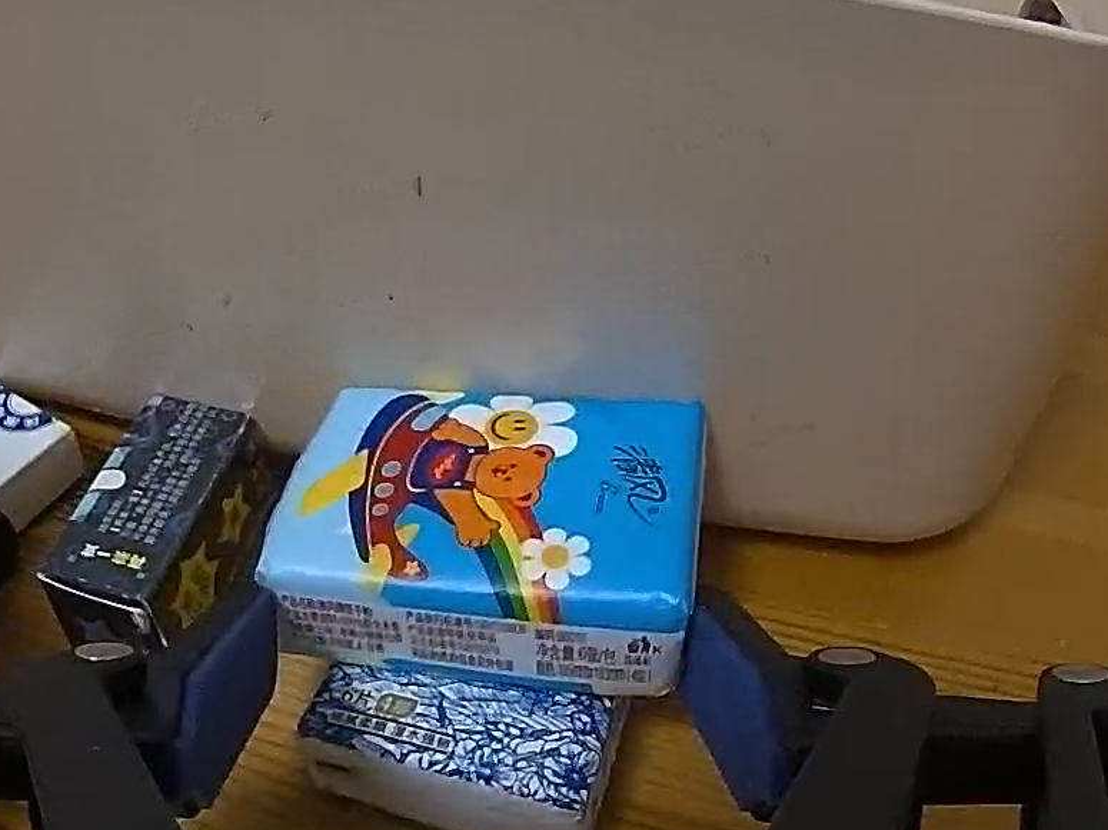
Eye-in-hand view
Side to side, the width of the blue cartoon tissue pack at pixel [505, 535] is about 6 centimetres.
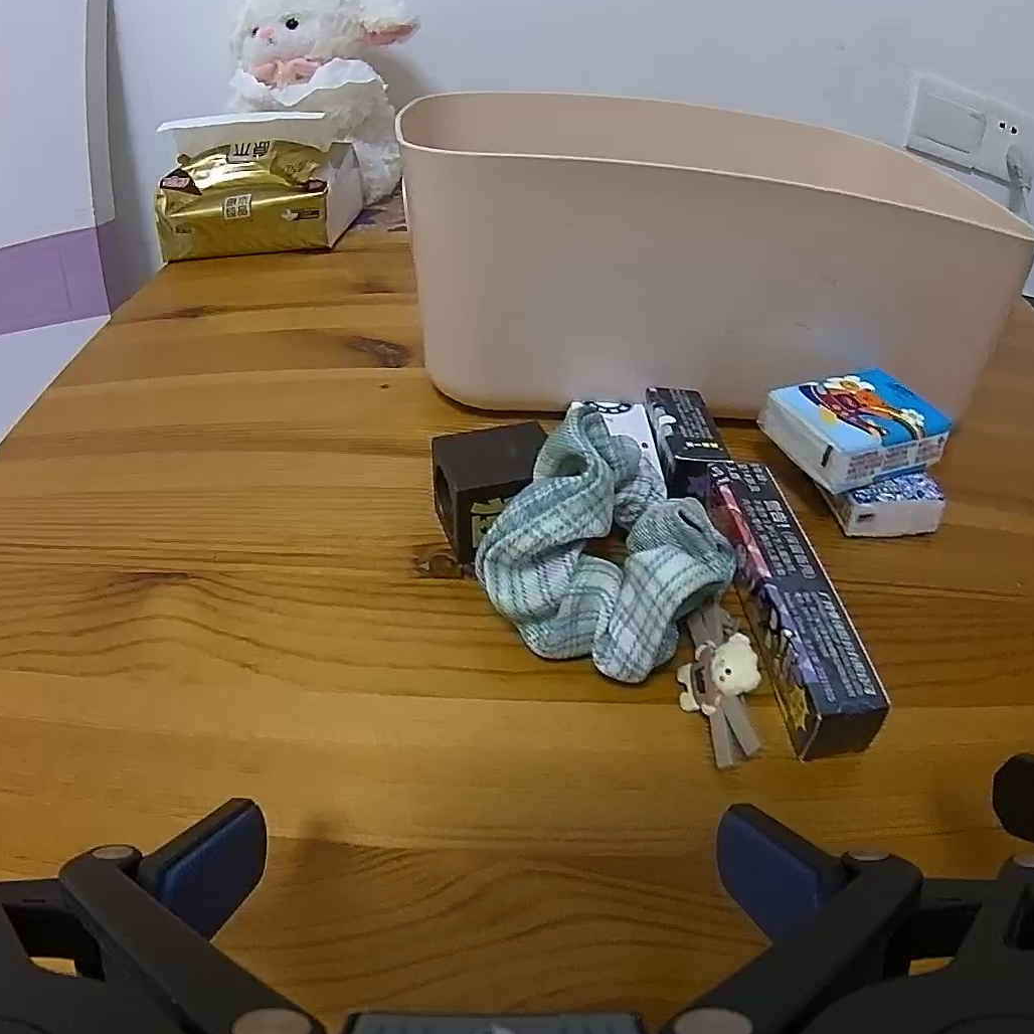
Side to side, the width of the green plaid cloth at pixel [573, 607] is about 6 centimetres.
